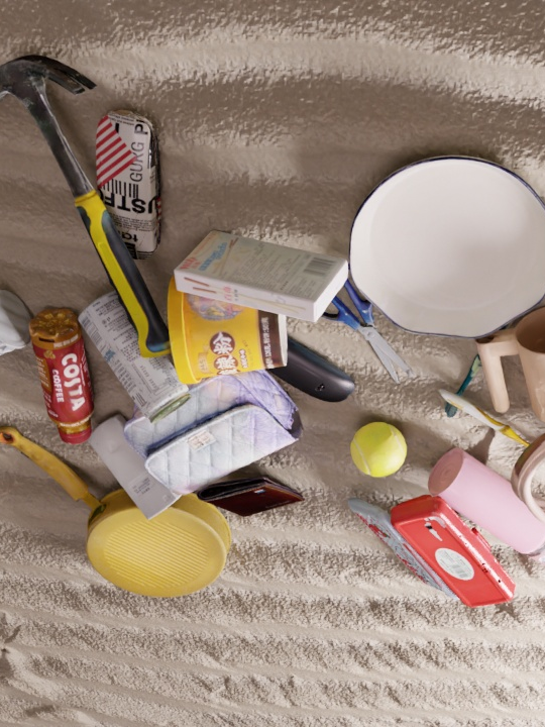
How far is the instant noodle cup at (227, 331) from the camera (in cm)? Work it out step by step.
Edges: (168, 332), (287, 332)
Physical size ≈ 12.7 cm
Size in pixels = 287 - 168 = 119 px
Focal length ≈ 930 px
Distance from the camera = focal length · physical size / size in pixels = 930 · 12.7 / 119 = 99.3 cm
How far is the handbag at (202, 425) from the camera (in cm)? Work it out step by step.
Edges: (145, 464), (287, 393)
Physical size ≈ 19.0 cm
Size in pixels = √((287 - 145)² + (464 - 393)²) = 159 px
Distance from the camera = focal length · physical size / size in pixels = 930 · 19.0 / 159 = 111.1 cm
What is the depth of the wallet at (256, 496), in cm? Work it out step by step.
Edges: (203, 501), (295, 490)
Physical size ≈ 11.7 cm
Size in pixels = √((295 - 203)² + (501 - 490)²) = 93 px
Distance from the camera = focal length · physical size / size in pixels = 930 · 11.7 / 93 = 117.0 cm
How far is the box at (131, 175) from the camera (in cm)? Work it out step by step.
Edges: (129, 110), (134, 258)
Physical size ≈ 15.0 cm
Size in pixels = √((134 - 129)² + (258 - 110)²) = 148 px
Distance from the camera = focal length · physical size / size in pixels = 930 · 15.0 / 148 = 94.3 cm
